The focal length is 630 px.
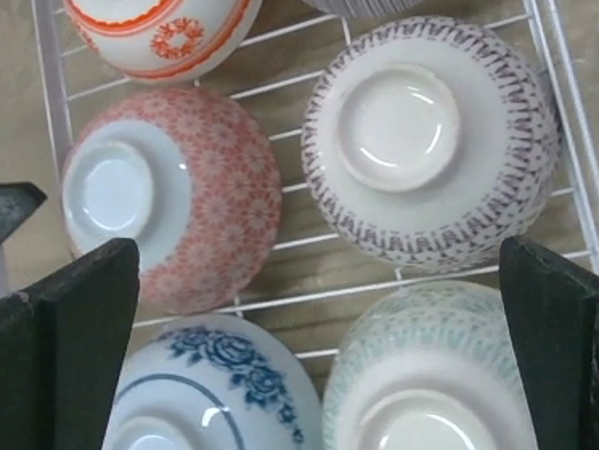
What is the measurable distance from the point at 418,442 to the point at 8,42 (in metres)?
0.381

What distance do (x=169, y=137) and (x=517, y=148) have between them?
146 millimetres

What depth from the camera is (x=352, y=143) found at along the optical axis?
0.753ft

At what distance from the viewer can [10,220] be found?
0.291 metres

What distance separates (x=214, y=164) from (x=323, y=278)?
105 mm

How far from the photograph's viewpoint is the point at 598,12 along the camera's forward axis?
0.294 m

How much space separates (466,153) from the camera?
222mm

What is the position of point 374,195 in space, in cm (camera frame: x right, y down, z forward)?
(2.8, -1.1, 23.5)

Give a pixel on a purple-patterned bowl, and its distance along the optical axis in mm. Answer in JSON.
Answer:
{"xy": [429, 140], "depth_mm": 221}

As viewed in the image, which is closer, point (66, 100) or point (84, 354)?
point (84, 354)

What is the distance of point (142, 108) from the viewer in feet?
0.949

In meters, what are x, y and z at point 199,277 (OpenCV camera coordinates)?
(-0.044, 0.023, 0.283)

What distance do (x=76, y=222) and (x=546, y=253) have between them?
0.214 m

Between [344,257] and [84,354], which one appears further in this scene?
[344,257]

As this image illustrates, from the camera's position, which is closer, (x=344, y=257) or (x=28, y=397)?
(x=28, y=397)

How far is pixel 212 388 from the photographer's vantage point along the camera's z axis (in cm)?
27.6

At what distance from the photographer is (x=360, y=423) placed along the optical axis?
0.754 feet

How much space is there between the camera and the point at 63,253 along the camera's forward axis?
0.415 m
